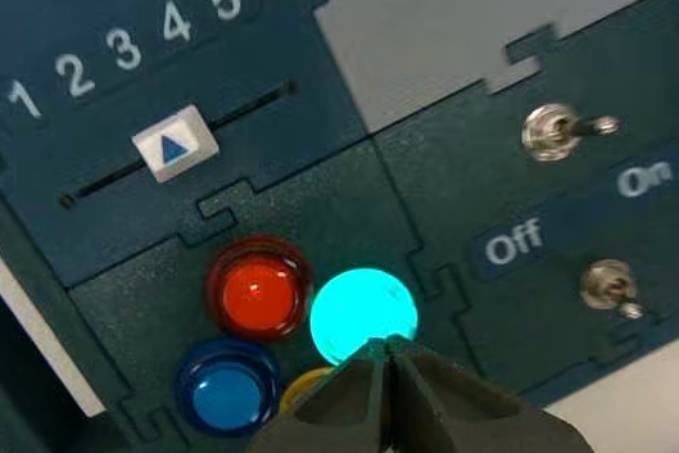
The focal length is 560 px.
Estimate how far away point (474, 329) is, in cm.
18.0
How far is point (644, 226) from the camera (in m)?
0.18
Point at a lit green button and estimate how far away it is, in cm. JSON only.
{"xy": [362, 315], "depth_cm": 16.8}
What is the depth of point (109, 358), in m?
0.17
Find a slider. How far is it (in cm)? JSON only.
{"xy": [176, 149], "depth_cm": 14.1}
